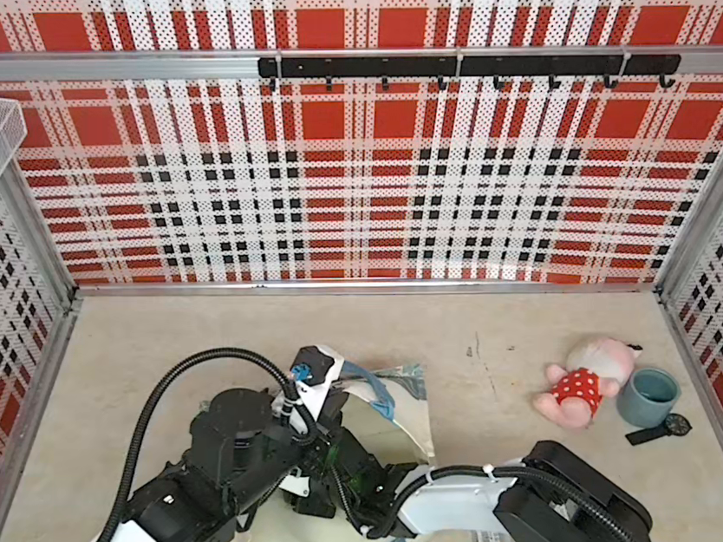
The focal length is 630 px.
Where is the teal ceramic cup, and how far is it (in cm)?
(648, 395), 103.8 cm
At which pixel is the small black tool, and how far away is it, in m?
(675, 425), 1.031 m
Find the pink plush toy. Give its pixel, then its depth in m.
(593, 370), 1.020 m
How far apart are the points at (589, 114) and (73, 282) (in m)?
0.996
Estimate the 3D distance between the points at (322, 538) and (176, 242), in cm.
64.0
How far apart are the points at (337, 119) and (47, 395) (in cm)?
67.4
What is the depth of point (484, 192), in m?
1.130
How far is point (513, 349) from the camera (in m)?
1.146
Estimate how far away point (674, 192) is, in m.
1.117
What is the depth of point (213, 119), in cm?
100.5
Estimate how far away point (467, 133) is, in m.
1.035
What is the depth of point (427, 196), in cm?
114.3
